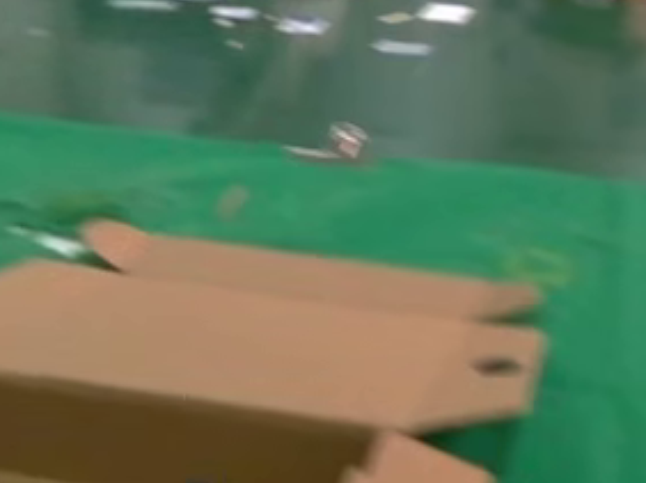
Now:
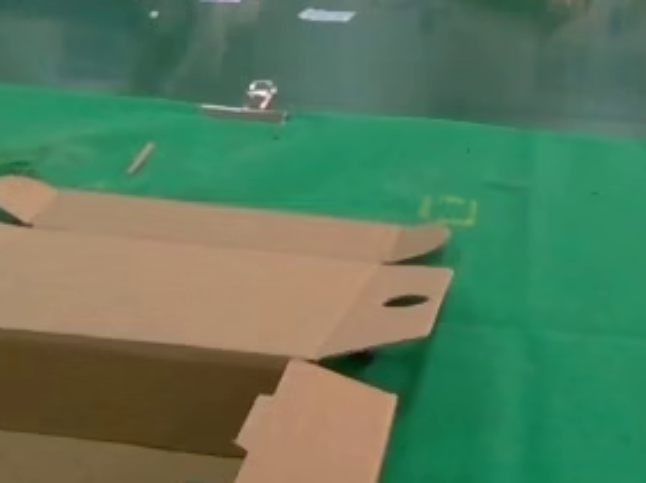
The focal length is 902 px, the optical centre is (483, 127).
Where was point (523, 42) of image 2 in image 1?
[598, 77]
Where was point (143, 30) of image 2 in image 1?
[223, 59]
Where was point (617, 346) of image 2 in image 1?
out of view
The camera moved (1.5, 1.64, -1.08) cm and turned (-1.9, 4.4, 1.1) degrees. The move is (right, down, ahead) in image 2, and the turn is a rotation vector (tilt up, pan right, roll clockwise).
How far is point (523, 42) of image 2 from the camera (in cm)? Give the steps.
Same point in image 1: (598, 77)
Lens distortion: small
Corrected for the turn = (598, 77) rotated by (1.9, -4.4, -1.1) degrees = (527, 46)
Disparity in x = 527 - 523 = 4 px, too small to triangulate
Depth by eye ~ 315.2 cm
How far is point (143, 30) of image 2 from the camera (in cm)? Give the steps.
Same point in image 1: (223, 59)
Lens distortion: small
Corrected for the turn = (223, 59) rotated by (1.9, -4.4, -1.1) degrees = (144, 33)
Disparity in y = 33 - 30 = 3 px, too small to triangulate
Depth by eye ~ 304.3 cm
